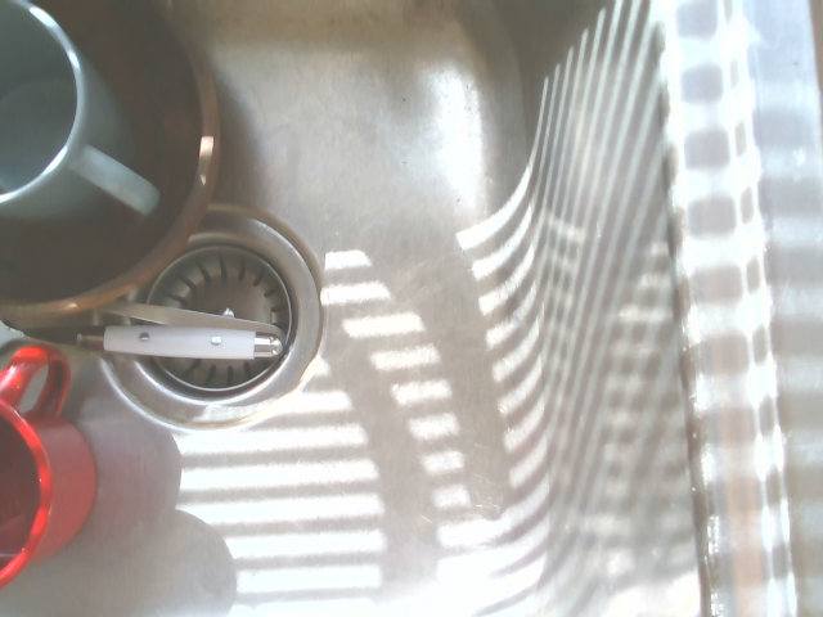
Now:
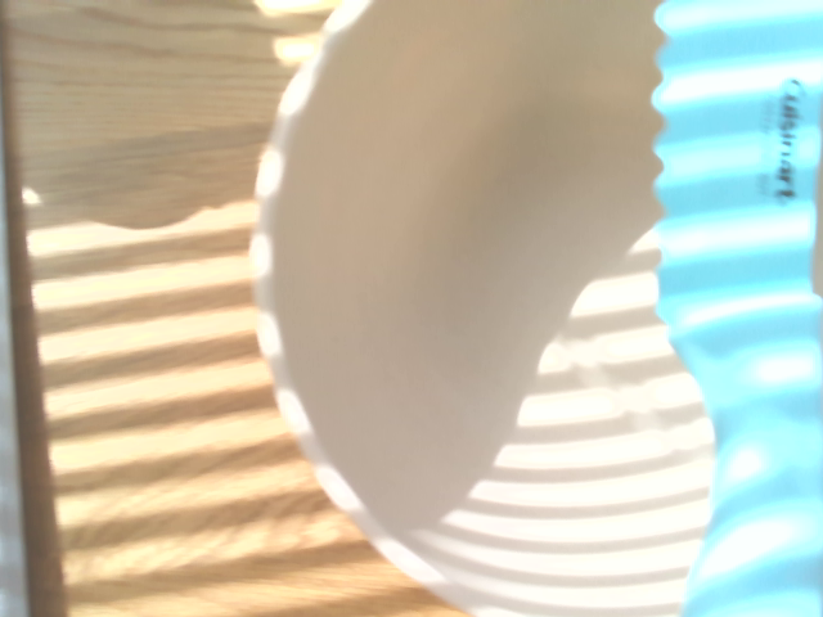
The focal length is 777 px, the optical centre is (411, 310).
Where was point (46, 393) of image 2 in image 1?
out of view
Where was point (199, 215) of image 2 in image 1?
out of view
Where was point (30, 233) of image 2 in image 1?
out of view
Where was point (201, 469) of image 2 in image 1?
out of view
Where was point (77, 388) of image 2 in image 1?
out of view
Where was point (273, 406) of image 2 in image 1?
out of view
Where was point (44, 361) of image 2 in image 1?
out of view
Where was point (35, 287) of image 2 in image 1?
out of view
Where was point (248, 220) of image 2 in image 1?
out of view
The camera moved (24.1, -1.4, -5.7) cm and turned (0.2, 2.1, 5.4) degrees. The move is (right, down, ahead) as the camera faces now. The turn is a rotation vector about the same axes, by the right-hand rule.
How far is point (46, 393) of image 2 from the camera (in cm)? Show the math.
Match in image 1: out of view, so can't triangulate
Estimated depth ≈ 27.4 cm
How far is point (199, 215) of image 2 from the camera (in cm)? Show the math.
Match in image 1: out of view, so can't triangulate
Estimated depth ≈ 28.0 cm
